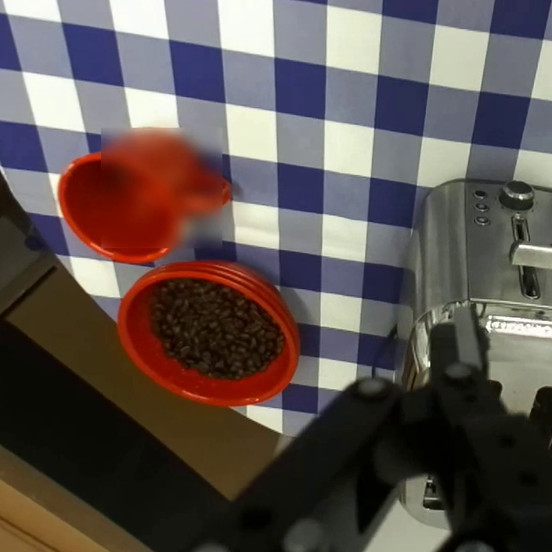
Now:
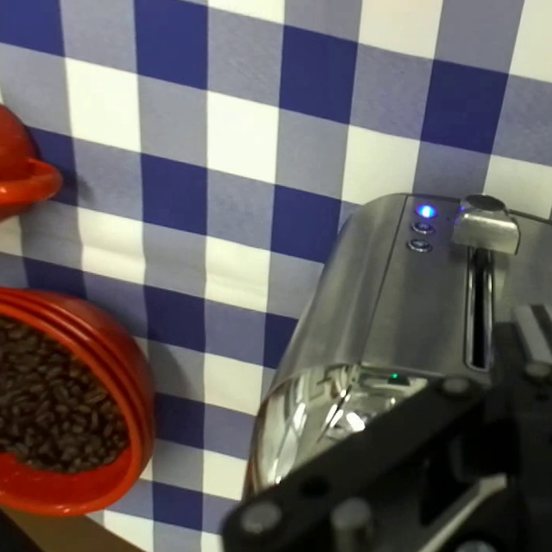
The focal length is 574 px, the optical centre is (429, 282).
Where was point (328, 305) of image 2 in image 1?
[436, 265]
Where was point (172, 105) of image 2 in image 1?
[300, 130]
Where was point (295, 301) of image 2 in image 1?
[384, 253]
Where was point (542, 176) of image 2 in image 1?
out of view
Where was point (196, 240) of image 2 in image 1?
[316, 217]
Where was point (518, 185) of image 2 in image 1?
[538, 167]
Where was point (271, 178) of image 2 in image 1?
[368, 173]
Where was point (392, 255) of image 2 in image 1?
[468, 230]
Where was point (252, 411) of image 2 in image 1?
[356, 329]
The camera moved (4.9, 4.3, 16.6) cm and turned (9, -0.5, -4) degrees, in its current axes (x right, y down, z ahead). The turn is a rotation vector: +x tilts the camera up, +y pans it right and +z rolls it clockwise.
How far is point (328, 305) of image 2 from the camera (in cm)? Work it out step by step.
Match in image 1: (436, 265)
Lens distortion: small
Without the rotation = (436, 265) rotated by (-9, 0.5, 4) degrees = (439, 356)
Disparity in x = 439 - 328 = 111 px
Pixels from centre = 439 - 429 = 10 px
Depth = (focal length × move right - pixels from centre × move ahead) / disparity = (574 × 4.9 - 10 × 16.6) / 111 = (2812.6 - 166) / 111 = 2646.6 / 111 = 23.8 cm
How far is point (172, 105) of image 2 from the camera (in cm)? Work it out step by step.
Match in image 1: (300, 130)
Lens distortion: small
Without the rotation = (300, 130) rotated by (-9, 0.5, 4) degrees = (316, 215)
Disparity in x = 316 - 172 = 144 px
Pixels from centre = 316 - 429 = -113 px
Depth = (focal length × move right - pixels from centre × move ahead) / disparity = (574 × 4.9 - (-113) × 16.6) / 144 = (2812.6 - (-1875.8)) / 144 = 4688.4 / 144 = 32.6 cm
